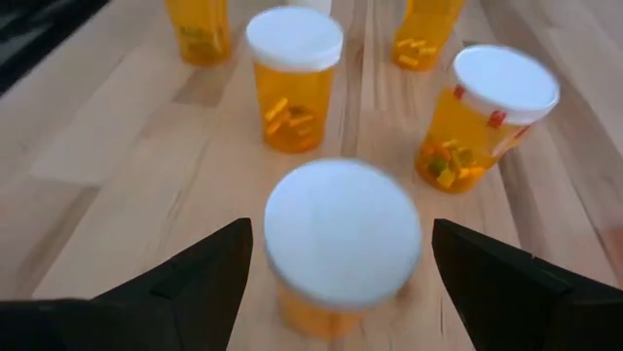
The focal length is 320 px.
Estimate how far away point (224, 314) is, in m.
0.08
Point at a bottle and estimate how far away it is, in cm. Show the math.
Location: (422, 33)
Edge pixels: (402, 23), (447, 38)
Apparent span = √((447 − 402)² + (38 − 23)²) = 47 px
Physical span ≈ 3.6 cm
Distance = focal length × physical span ÷ apparent span = 320 × 3.6 ÷ 47 = 24.5 cm
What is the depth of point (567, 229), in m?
0.17
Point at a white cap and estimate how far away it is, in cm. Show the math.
Location: (343, 233)
Edge pixels: (265, 233), (421, 233)
Apparent span = 421 − 265 = 156 px
Physical span ≈ 4.4 cm
Distance = focal length × physical span ÷ apparent span = 320 × 4.4 ÷ 156 = 9.0 cm
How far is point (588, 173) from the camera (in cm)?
19.7
